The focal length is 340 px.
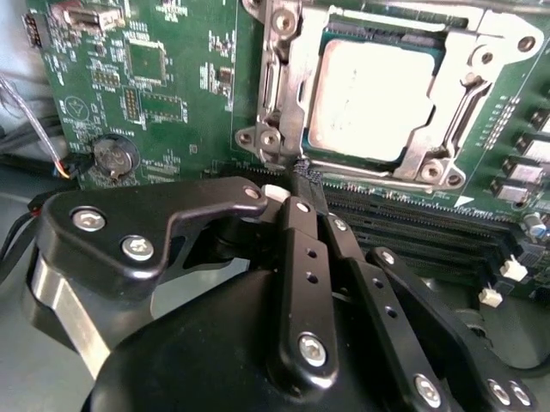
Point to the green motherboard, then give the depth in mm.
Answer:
(163,86), 148 mm

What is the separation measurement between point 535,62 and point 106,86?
17.1 cm

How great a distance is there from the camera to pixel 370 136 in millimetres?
135

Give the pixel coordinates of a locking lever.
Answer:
(461, 108)

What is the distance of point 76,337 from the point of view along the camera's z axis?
2.71 inches

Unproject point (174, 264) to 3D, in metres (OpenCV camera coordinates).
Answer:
(-0.029, 0.018, 0.100)

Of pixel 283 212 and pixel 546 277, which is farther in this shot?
pixel 546 277

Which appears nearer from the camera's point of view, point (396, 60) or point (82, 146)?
point (396, 60)

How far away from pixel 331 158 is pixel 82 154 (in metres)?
0.130

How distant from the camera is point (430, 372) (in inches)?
2.78

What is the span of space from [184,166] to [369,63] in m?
0.100

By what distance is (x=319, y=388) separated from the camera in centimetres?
5.9

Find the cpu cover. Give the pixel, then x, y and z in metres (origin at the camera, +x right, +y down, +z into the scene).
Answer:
[404,26], at (0.044, -0.061, 0.115)

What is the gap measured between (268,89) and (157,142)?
0.217 feet

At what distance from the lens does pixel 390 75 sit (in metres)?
0.120

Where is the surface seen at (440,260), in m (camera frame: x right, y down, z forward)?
(0.086, 0.029, 0.175)

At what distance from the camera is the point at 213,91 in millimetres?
145

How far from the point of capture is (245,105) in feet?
0.480

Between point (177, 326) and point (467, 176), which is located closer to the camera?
point (177, 326)

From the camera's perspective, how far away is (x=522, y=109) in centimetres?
12.6
